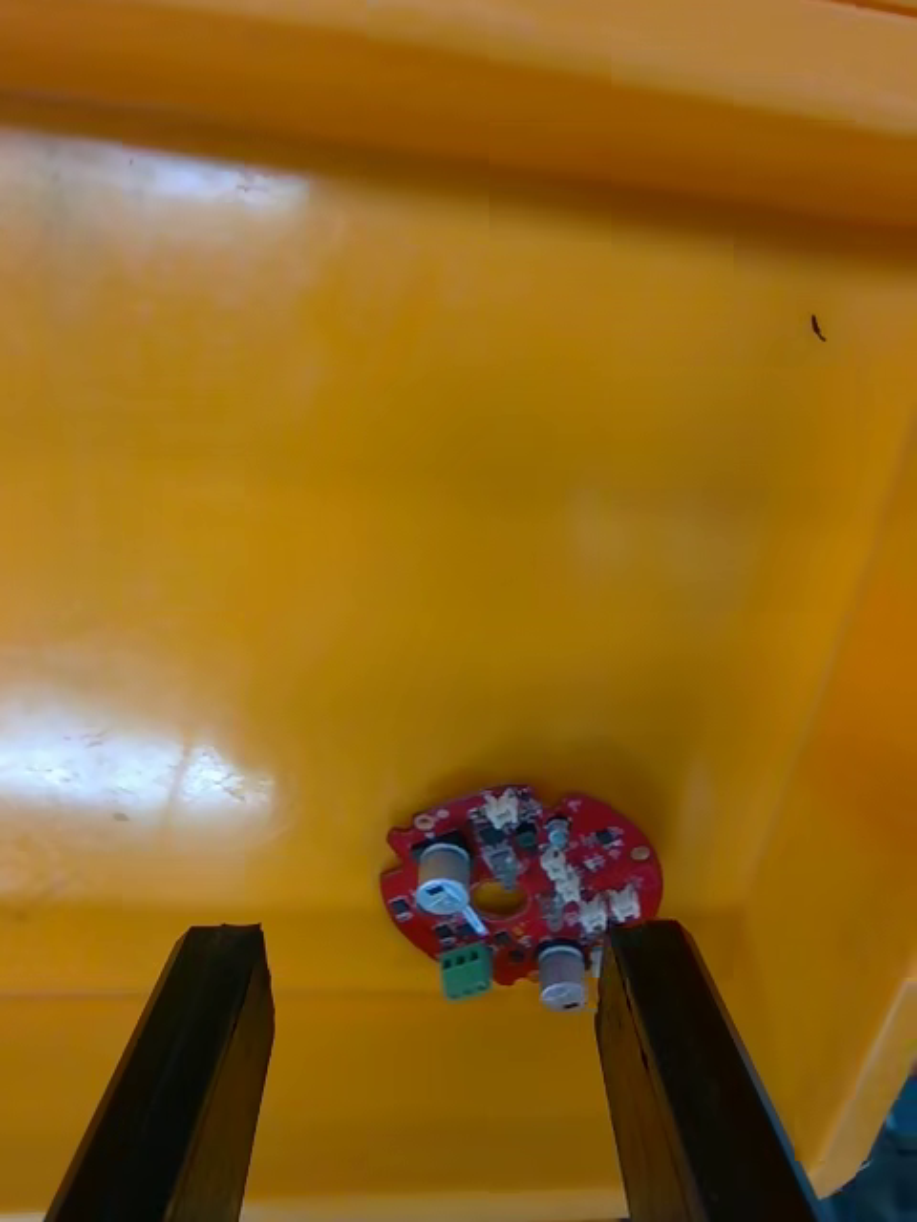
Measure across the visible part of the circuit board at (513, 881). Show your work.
Real size ~ 8.8 cm
Endpoints: (393, 918), (647, 842)
Size in pixels = sqrt((647 - 393)**2 + (918 - 842)**2) = 265 px
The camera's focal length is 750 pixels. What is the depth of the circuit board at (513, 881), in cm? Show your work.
Distance = focal length * real size / size in pixels = 750 * 8.8 / 265 = 24.9 cm
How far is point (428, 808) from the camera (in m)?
0.23
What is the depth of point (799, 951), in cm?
24.0
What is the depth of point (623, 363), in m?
0.19
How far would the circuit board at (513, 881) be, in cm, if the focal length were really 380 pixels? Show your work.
Distance = focal length * real size / size in pixels = 380 * 8.8 / 265 = 12.6 cm
